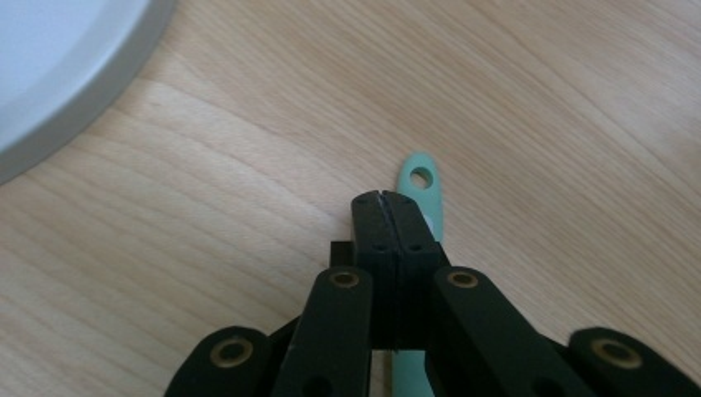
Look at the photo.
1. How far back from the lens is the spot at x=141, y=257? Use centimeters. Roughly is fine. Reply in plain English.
It's about 11 cm away.
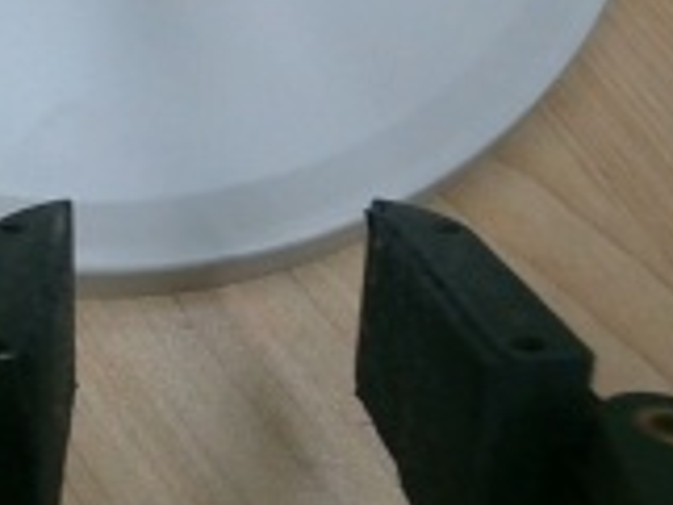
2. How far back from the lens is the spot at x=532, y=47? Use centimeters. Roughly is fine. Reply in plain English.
It's about 17 cm away.
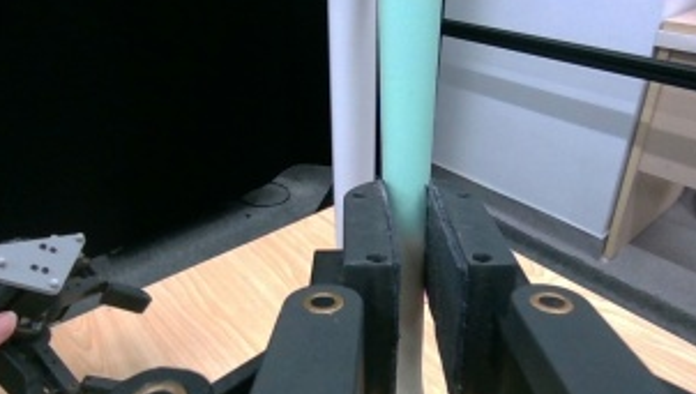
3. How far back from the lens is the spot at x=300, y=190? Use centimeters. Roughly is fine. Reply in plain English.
It's about 201 cm away.
